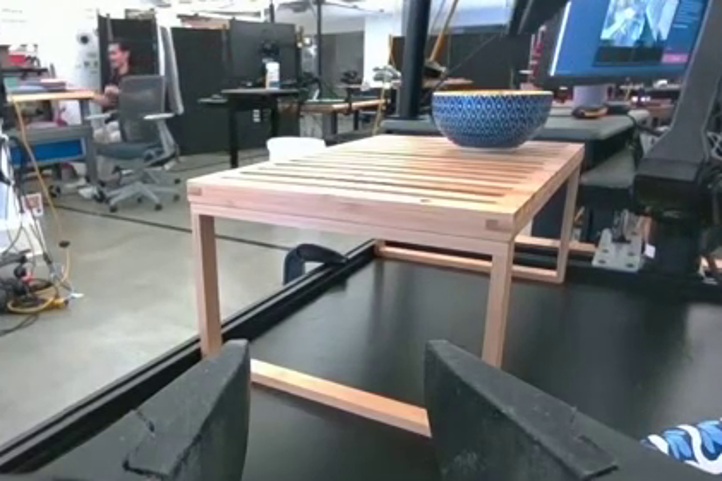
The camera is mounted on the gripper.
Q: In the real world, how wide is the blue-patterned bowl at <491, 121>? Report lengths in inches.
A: Just about 2.1 inches.
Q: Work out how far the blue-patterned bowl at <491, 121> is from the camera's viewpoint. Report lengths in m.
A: That's 0.537 metres.
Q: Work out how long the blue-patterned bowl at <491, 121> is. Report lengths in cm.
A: I'd put the blue-patterned bowl at <491, 121> at 10.6 centimetres.
